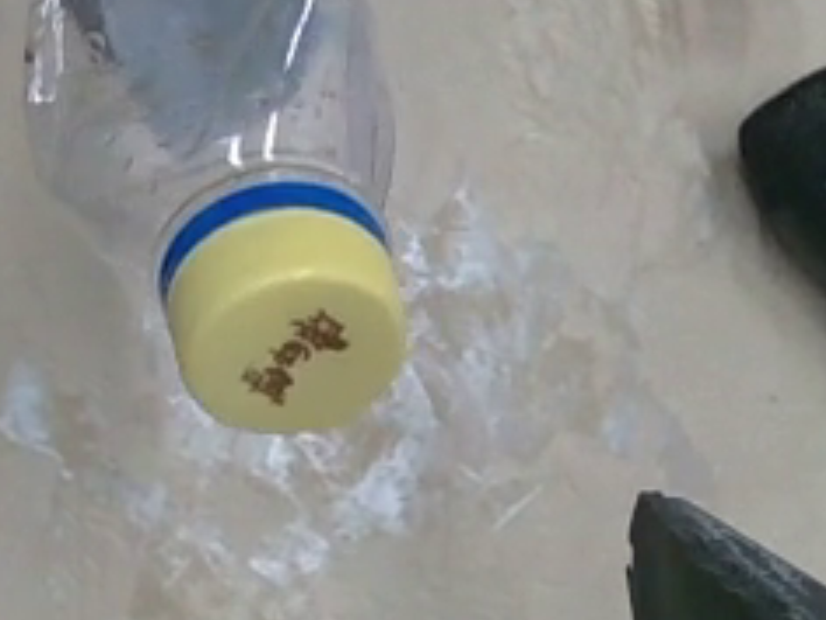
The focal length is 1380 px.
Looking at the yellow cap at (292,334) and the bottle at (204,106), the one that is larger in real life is the bottle.
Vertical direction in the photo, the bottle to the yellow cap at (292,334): down.
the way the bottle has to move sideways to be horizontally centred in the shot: right.
